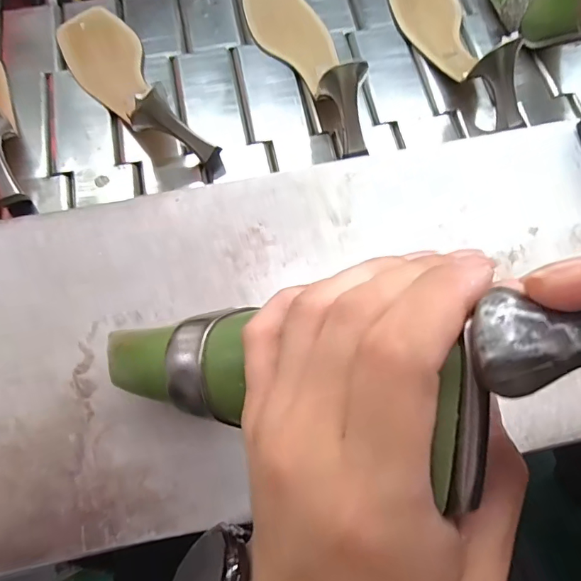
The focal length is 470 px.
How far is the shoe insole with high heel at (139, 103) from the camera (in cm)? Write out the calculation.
Endpoints: (82, 11), (208, 184)
Real span ≈ 20.0 cm
Span in pixels = √((208 − 82)² + (184 − 11)²) = 214 px
Depth = focal length × real span ÷ span in pixels = 470 × 20.0 ÷ 214 = 43.9 cm
